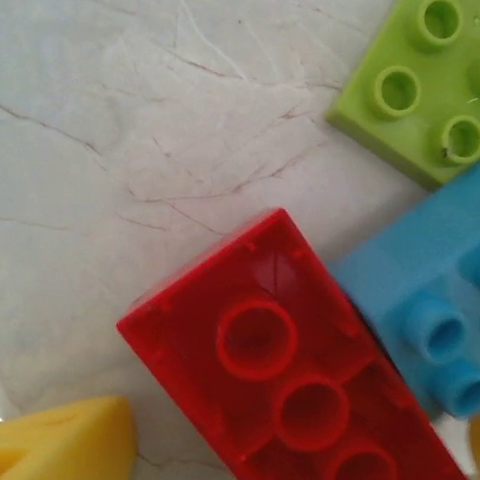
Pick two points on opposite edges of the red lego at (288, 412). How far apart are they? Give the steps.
Real size ≈ 3.1 cm
Endpoints: (223, 459), (379, 349)
Size in pixels = √((379 - 223)² + (459 - 349)²) = 191 px
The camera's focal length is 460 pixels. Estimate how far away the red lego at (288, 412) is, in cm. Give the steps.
Depth = focal length × real size / size in pixels = 460 × 3.1 / 191 = 7.5 cm
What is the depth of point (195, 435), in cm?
9.6
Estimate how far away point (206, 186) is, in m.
0.093
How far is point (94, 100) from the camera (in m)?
0.088
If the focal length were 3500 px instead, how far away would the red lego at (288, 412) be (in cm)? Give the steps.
Depth = focal length × real size / size in pixels = 3500 × 3.1 / 191 = 56.8 cm
